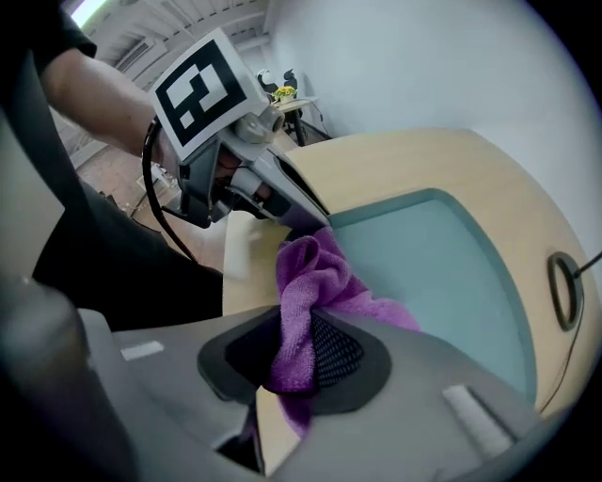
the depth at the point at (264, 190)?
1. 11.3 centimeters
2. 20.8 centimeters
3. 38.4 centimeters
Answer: 1
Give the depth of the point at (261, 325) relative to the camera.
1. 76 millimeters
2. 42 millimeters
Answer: 1
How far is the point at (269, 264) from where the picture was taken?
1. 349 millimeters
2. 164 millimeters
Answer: 2
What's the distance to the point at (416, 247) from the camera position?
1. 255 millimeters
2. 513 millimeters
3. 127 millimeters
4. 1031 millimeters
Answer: 3
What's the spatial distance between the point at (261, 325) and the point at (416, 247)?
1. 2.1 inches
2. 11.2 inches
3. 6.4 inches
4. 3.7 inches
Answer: 3
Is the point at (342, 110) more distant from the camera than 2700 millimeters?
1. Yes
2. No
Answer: 2
